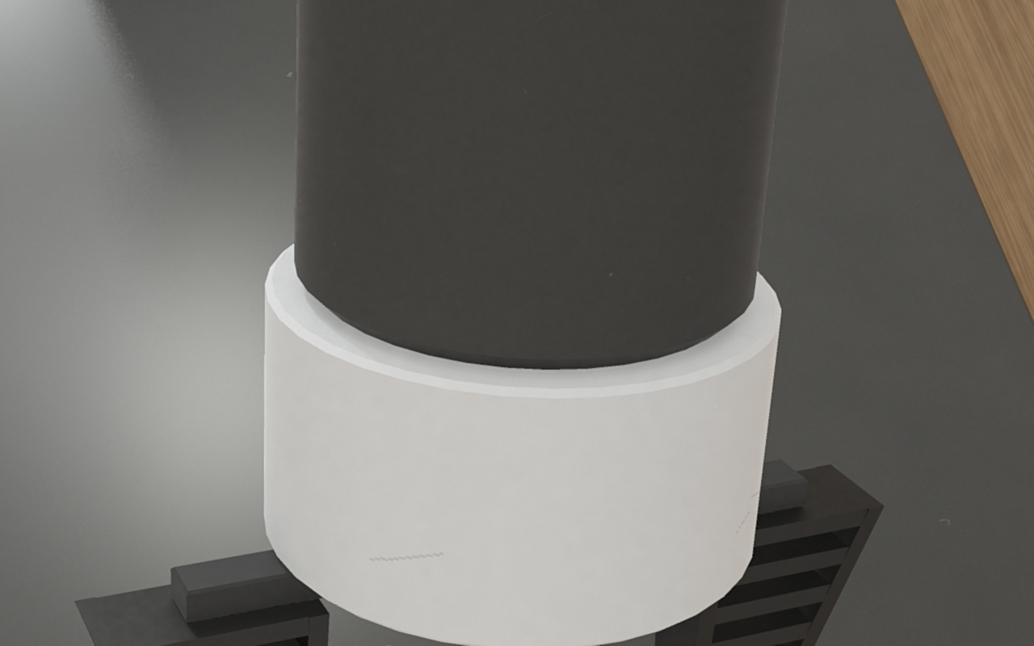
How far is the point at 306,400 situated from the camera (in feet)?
0.95

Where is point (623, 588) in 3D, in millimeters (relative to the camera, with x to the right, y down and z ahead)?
(16, 40, 289)

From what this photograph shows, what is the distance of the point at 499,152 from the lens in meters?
0.26

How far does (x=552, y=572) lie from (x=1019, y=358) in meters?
0.33

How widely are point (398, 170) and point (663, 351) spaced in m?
0.05

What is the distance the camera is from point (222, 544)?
54.2 cm

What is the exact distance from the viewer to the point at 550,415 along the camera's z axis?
0.27 metres

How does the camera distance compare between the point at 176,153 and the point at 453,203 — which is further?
the point at 176,153

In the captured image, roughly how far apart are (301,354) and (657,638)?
0.11 meters

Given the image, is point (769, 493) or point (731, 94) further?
point (769, 493)

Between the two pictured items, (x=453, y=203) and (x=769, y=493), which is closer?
(x=453, y=203)

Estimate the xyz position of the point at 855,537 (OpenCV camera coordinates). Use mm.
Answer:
(63, 40, 354)

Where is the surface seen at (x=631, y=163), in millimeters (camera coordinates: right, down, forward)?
(16, -22, 267)

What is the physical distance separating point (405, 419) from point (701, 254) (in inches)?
1.95

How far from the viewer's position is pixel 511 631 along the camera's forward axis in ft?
0.95

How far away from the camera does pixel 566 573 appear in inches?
11.23

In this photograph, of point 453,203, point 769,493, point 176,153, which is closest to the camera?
point 453,203

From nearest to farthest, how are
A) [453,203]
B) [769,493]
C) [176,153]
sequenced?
1. [453,203]
2. [769,493]
3. [176,153]

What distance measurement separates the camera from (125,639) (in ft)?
0.98

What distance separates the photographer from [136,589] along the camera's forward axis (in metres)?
0.53

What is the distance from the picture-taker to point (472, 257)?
0.888ft

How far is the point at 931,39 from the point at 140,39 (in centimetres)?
74.8
